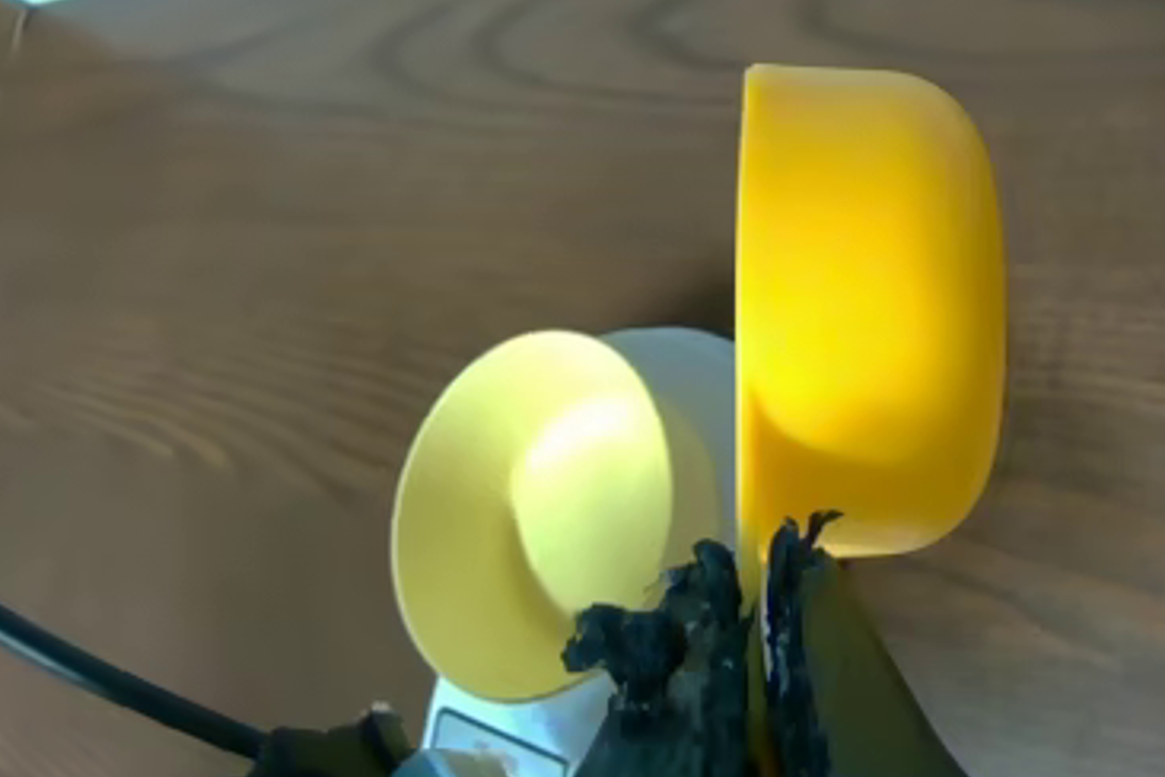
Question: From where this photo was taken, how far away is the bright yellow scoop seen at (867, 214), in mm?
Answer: 110 millimetres, roughly.

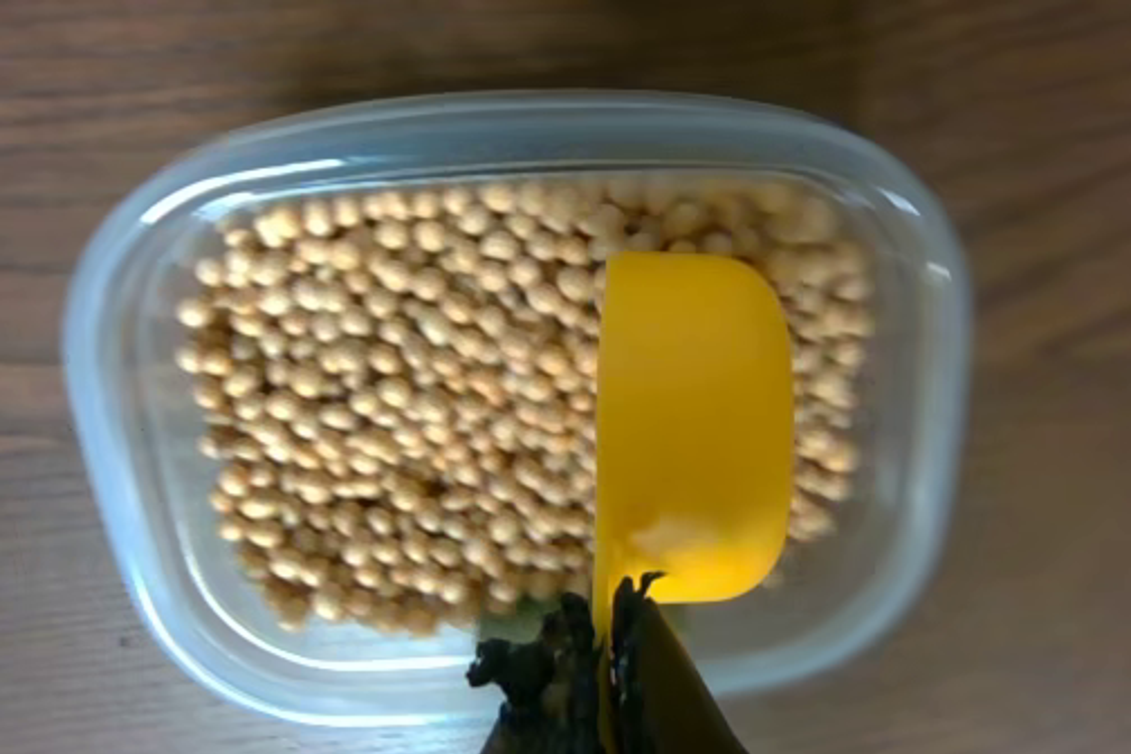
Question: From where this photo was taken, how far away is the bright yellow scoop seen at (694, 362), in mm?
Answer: 113 millimetres, roughly.

